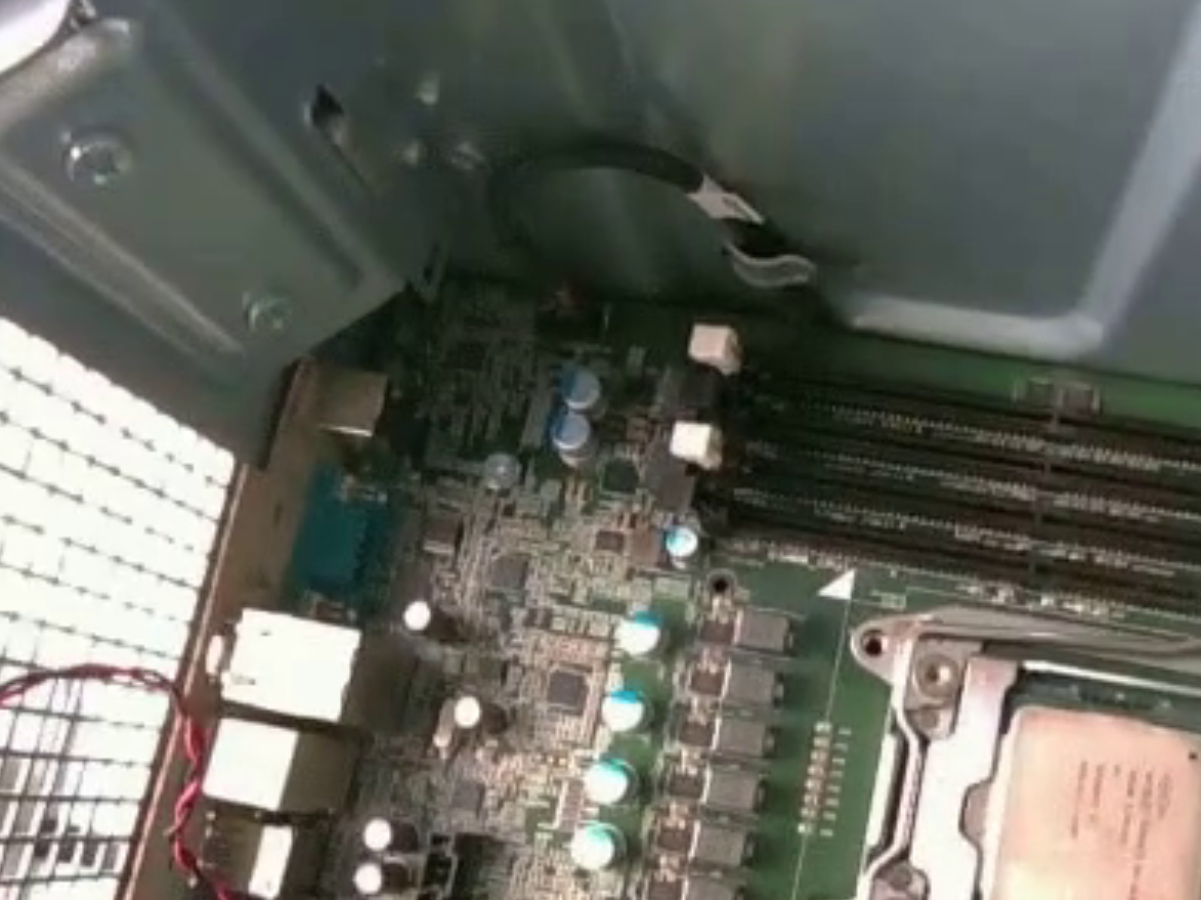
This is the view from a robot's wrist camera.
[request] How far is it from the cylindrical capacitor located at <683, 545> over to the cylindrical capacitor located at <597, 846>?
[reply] 60 mm
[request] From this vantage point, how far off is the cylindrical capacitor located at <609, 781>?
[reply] 230 mm
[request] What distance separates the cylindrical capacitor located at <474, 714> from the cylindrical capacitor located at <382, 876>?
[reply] 34 mm
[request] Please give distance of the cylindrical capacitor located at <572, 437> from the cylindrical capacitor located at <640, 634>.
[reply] 43 mm
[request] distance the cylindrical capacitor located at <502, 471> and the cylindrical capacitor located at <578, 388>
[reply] 23 mm
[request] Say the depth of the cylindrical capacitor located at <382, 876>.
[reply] 224 mm
